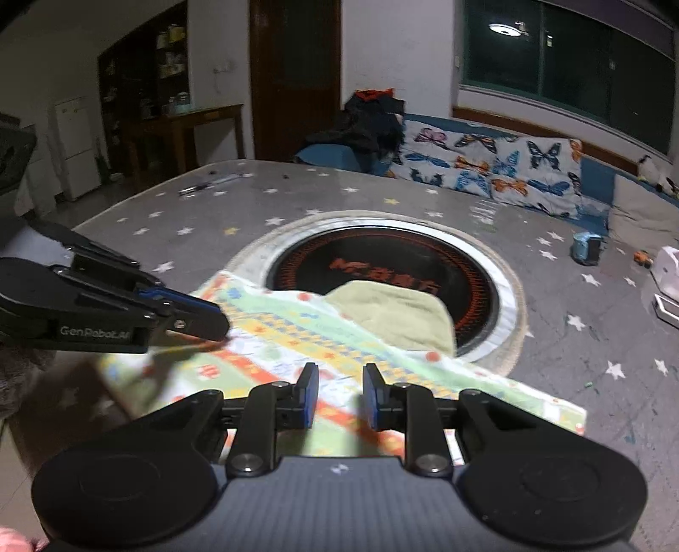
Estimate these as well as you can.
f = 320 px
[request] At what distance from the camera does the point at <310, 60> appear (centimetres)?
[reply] 198.4 cm
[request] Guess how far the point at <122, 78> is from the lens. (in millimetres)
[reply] 2665 mm
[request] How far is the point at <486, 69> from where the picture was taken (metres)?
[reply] 1.944 m
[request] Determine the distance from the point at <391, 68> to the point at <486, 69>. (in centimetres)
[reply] 96.8 cm
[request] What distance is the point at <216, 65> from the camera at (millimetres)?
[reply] 2224 mm
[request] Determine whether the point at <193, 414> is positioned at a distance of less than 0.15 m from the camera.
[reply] yes
